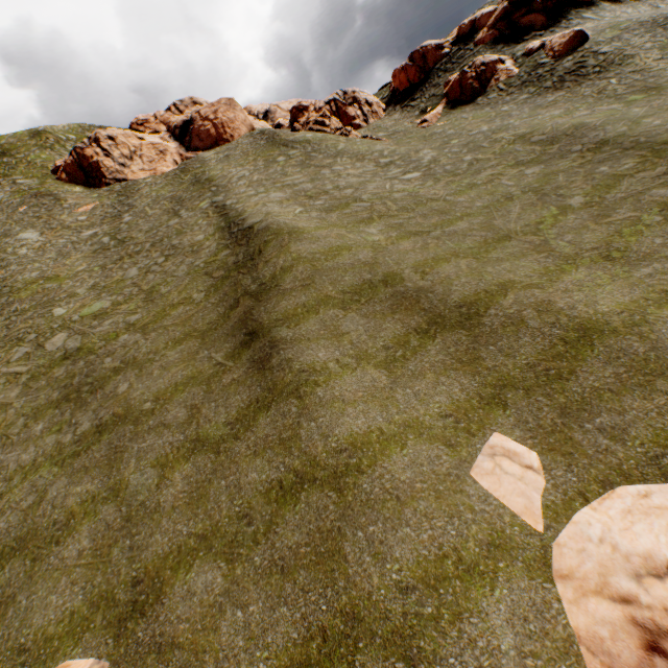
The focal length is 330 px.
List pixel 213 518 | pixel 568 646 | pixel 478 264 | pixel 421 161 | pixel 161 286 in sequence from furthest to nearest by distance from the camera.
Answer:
pixel 421 161 → pixel 161 286 → pixel 478 264 → pixel 213 518 → pixel 568 646

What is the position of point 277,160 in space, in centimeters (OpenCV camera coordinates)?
(-536, -1639, 3150)

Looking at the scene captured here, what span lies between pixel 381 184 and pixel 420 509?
21.9m

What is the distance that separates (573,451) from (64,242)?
36.9 m

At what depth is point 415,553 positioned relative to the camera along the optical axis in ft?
22.3

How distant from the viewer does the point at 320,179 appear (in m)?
26.3

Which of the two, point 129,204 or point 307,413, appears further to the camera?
point 129,204

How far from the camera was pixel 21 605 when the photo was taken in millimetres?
8953

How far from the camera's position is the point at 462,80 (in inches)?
1358

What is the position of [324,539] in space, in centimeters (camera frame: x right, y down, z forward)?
(-22, 460, 750)

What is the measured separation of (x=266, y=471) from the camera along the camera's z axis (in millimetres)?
9211

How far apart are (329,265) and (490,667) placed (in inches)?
529

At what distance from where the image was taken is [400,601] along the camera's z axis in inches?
248

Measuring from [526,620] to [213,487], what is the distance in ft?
25.4

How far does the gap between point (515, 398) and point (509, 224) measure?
997cm

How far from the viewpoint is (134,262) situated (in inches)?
937

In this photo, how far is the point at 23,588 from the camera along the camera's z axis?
930 cm

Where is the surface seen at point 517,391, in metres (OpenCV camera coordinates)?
(5.10, 1.61, 9.30)

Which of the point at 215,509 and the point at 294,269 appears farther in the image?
the point at 294,269

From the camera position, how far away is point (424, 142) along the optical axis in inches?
1184

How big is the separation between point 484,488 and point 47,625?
11275 mm

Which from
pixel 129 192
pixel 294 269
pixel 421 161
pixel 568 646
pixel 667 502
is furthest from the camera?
pixel 129 192
